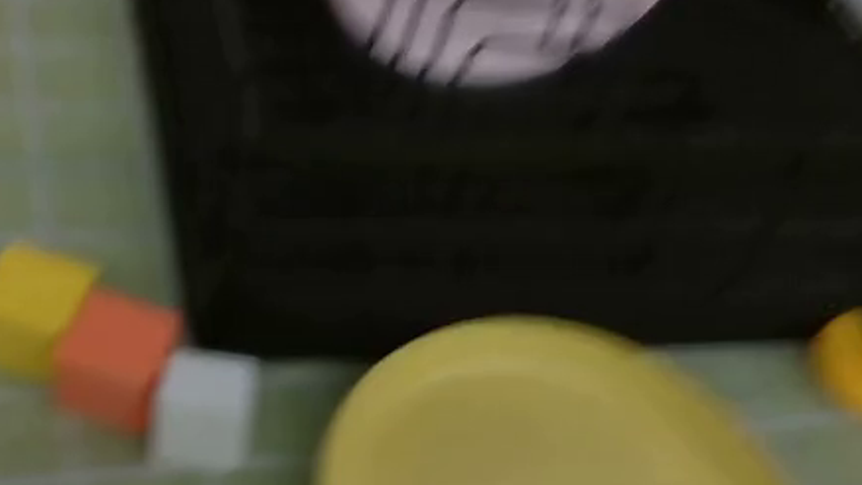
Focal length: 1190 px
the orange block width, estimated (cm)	4
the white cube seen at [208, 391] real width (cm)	4
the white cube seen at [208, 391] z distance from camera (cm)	42
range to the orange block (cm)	42
